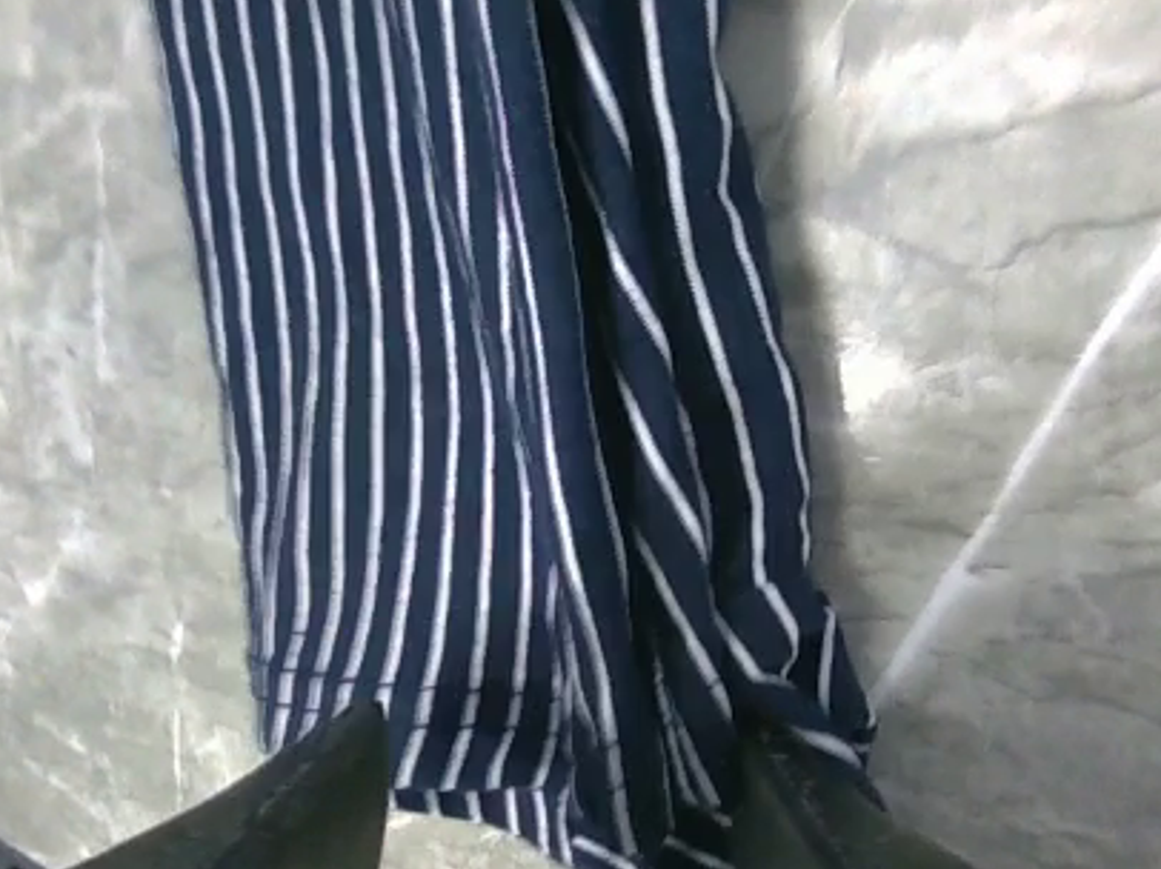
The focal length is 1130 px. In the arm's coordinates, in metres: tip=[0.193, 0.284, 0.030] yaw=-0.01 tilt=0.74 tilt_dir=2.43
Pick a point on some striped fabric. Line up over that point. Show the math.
Striped fabric: at (504, 478)
Where the gripper would land: (568, 728)
Offset right in the picture ≈ -0.015 m
Offset up in the picture ≈ 0.030 m
Picture right, in the arm's axes = (cos(yaw), sin(yaw)) = (cos(-0.01), sin(-0.01)) = (1.000, -0.010)
Picture up, in the arm's axes = (-sin(yaw), cos(yaw)) = (0.010, 1.000)
Move = offset right · picture right + offset up · picture up = -0.015 · (1.000, -0.010) + 0.030 · (0.010, 1.000) = (-0.015, 0.030) m
Goal = tip + move = (0.193, 0.284) + (-0.015, 0.030) = (0.178, 0.314) m
Length of the move = √((-0.015)² + 0.030²) = 0.034 m
Lined up to begin with (within 0.02 m)? 0.034 ≥ 0.02, so no
